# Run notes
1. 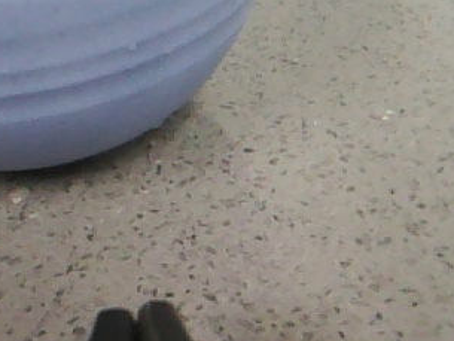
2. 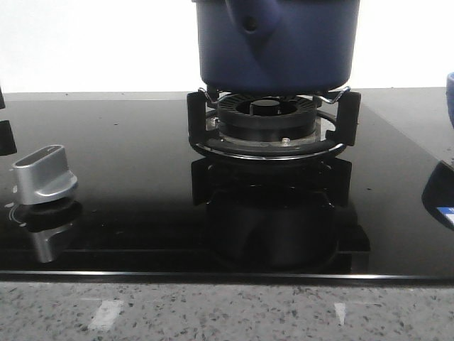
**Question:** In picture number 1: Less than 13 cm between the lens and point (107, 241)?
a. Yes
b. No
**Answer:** b

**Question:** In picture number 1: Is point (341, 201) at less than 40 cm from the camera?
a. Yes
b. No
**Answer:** a

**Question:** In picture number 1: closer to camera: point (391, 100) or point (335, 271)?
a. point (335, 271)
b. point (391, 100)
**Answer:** a

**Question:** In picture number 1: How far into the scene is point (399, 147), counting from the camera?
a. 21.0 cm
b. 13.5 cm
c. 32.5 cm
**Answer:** a

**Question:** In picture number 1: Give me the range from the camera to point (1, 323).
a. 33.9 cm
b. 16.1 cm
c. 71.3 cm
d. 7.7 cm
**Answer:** b

